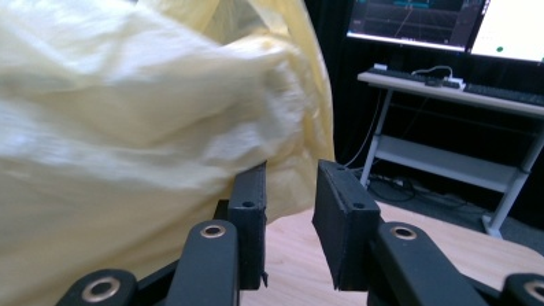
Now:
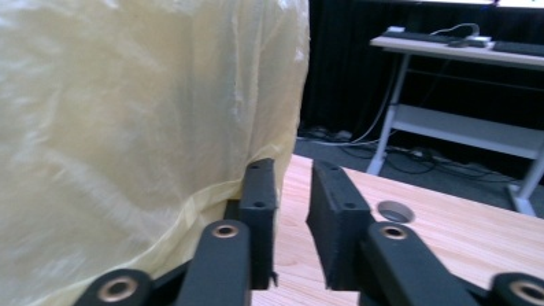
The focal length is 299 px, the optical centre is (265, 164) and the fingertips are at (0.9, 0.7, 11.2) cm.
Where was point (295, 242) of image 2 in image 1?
[282, 244]
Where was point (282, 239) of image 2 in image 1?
[271, 242]
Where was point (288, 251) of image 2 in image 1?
[276, 253]
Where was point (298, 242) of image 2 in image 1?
[284, 244]
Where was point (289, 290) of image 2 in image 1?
[278, 293]
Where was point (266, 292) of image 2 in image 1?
[255, 293]
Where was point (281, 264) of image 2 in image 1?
[270, 263]
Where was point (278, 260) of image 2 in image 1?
[268, 259]
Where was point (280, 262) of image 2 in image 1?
[269, 262]
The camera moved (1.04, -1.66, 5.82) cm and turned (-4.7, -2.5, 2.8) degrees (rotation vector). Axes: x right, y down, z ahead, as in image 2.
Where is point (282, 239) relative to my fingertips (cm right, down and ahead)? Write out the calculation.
Same point in image 1: (271, 242)
Lens distortion: small
With the camera's turn undone = (271, 242) rotated by (4.7, 2.5, -2.8) degrees = (287, 216)
Parallax in y = 216 − 239 = -23 px
Pixels from centre = 216 − 164 = 52 px
Depth = (focal length × move down − pixels from centre × move ahead) ÷ parallax = (299 × (-1.66) − 52 × 5.82) ÷ (-23) = (-496.34 − 302.64) ÷ (-23) = -798.98 ÷ (-23) = 34.7 cm
Right of the camera = (x − centre x) × depth ÷ focal length = (282 − 265) × 34.7 ÷ 299 = 2.0 cm
Down from the camera = (y − centre y) × depth ÷ focal length = (239 − 164) × 34.7 ÷ 299 = 8.7 cm
From the fingertips = (right, down, depth) − fingertips = (2.0, 8.7, 34.7) − (0.9, 0.7, 11.2) = (1.1, 8.0, 23.5) cm
Between the fingers? no
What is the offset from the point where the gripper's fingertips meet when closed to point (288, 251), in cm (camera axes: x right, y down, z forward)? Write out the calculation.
Same point in image 1: (276, 253)
Lens distortion: small
With the camera's turn undone = (276, 253) rotated by (4.7, 2.5, -2.8) degrees = (292, 226)
Parallax in y = 226 − 251 = -25 px
Pixels from centre = 226 − 164 = 62 px
Depth = (focal length × move down − pixels from centre × move ahead) ÷ parallax = (299 × (-1.66) − 62 × 5.82) ÷ (-25) = (-496.34 − 360.84) ÷ (-25) = -857.18 ÷ (-25) = 34.3 cm
Right of the camera = (x − centre x) × depth ÷ focal length = (288 − 265) × 34.3 ÷ 299 = 2.6 cm
Down from the camera = (y − centre y) × depth ÷ focal length = (251 − 164) × 34.3 ÷ 299 = 10.0 cm
From the fingertips = (right, down, depth) − fingertips = (2.6, 10.0, 34.3) − (0.9, 0.7, 11.2) = (1.7, 9.3, 23.1) cm
Between the fingers? no
